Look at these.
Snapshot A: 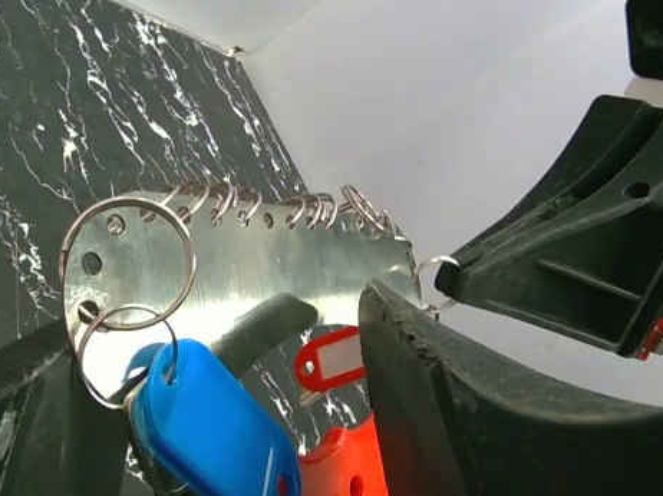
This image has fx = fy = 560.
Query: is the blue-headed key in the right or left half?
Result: left
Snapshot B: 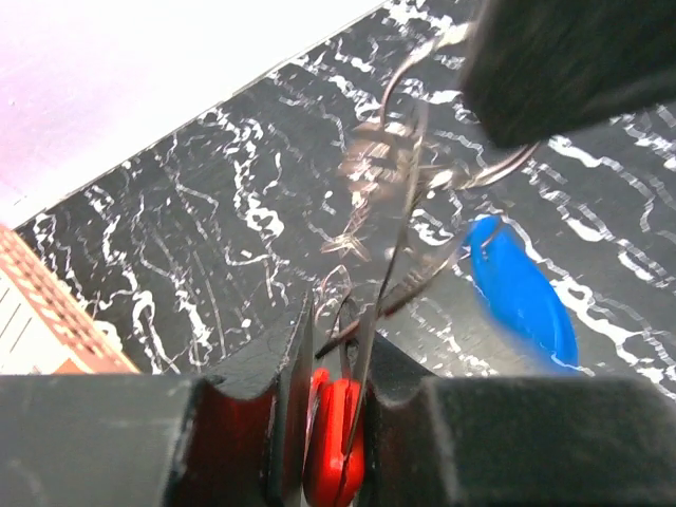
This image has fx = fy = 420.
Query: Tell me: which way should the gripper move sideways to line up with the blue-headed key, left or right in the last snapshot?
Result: right
